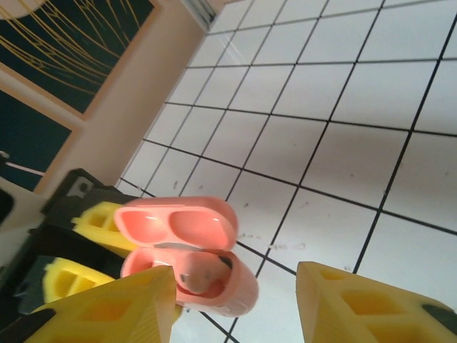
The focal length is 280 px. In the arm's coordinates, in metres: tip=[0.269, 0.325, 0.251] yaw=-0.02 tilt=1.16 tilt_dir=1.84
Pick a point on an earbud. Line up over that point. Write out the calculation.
Earbud: pixel (202, 268)
Spot straight below the gripper: (247, 283)
Gap right in the picture ≈ -0.012 m
Gap up in the picture ≈ 0.005 m
Picture right, in the arm's axes = (cos(yaw), sin(yaw)) = (cos(-0.02), sin(-0.02)) = (1.000, -0.020)
Picture up, in the arm's axes = (-sin(yaw), cos(yaw)) = (0.020, 1.000)
Move = gap right × picture right + gap up × picture up = -0.012 × (1.000, -0.020) + 0.005 × (0.020, 1.000) = (-0.012, 0.005) m
Target = tip + move = (0.269, 0.325) + (-0.012, 0.005) = (0.257, 0.330) m
Distance to move = √((-0.012)² + 0.005²) = 0.013 m
Lined up before moving (within 0.02 m)? 0.013 < 0.02, so yes
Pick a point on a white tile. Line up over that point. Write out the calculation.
White tile: pixel (354, 161)
Spot straight below the gripper: (247, 283)
Gap right in the picture ≈ 0.030 m
Gap up in the picture ≈ 0.181 m
Picture right, in the arm's axes = (cos(yaw), sin(yaw)) = (cos(-0.02), sin(-0.02)) = (1.000, -0.020)
Picture up, in the arm's axes = (-sin(yaw), cos(yaw)) = (0.020, 1.000)
Move = gap right × picture right + gap up × picture up = 0.030 × (1.000, -0.020) + 0.181 × (0.020, 1.000) = (0.034, 0.180) m
Target = tip + move = (0.269, 0.325) + (0.034, 0.180) = (0.303, 0.505) m
Distance to move = √(0.034² + 0.180²) = 0.183 m
Lined up before moving (within 0.02 m)? 0.183 ≥ 0.02, so no
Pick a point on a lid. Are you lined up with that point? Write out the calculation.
Lid: pixel (197, 221)
Spot straight below the gripper: (247, 283)
Gap right in the picture ≈ -0.012 m
Gap up in the picture ≈ 0.022 m
Picture right, in the arm's axes = (cos(yaw), sin(yaw)) = (cos(-0.02), sin(-0.02)) = (1.000, -0.020)
Picture up, in the arm's axes = (-sin(yaw), cos(yaw)) = (0.020, 1.000)
Move = gap right × picture right + gap up × picture up = -0.012 × (1.000, -0.020) + 0.022 × (0.020, 1.000) = (-0.012, 0.022) m
Target = tip + move = (0.269, 0.325) + (-0.012, 0.022) = (0.257, 0.347) m
Distance to move = √((-0.012)² + 0.022²) = 0.025 m
Lined up (within 0.02 m)? 0.025 ≥ 0.02, so no
